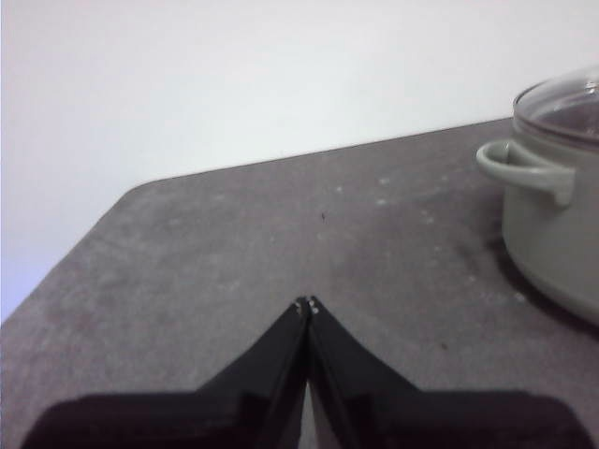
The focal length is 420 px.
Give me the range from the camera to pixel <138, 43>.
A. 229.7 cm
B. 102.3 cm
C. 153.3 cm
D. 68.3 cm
D. 68.3 cm
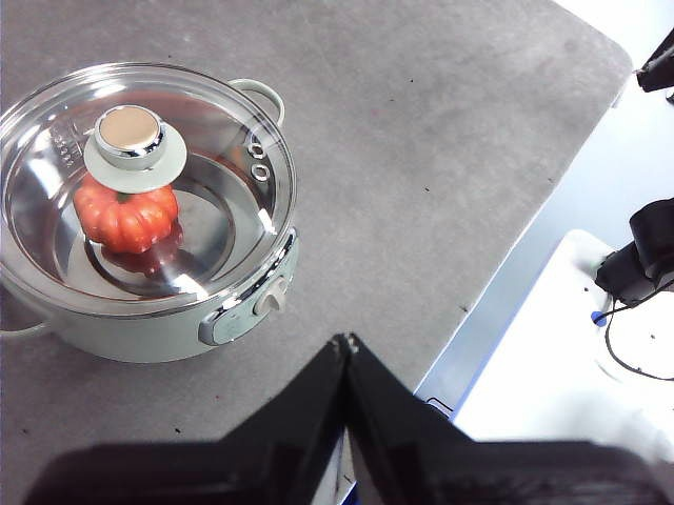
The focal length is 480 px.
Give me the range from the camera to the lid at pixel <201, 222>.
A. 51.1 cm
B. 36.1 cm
A. 51.1 cm
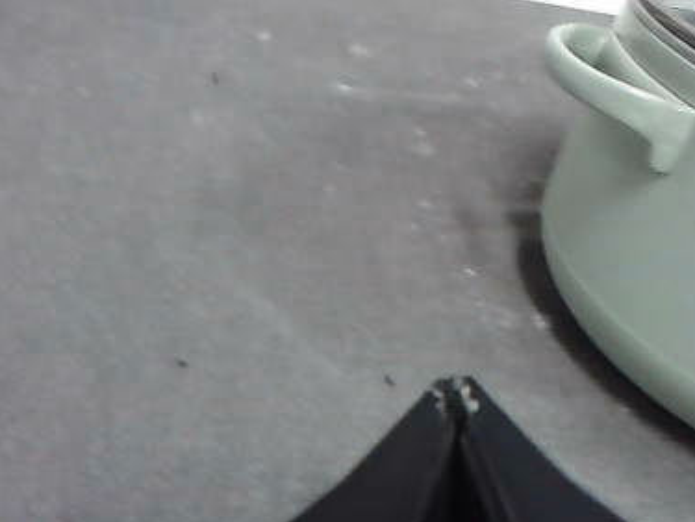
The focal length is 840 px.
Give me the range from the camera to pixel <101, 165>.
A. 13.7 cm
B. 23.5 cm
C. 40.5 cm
C. 40.5 cm
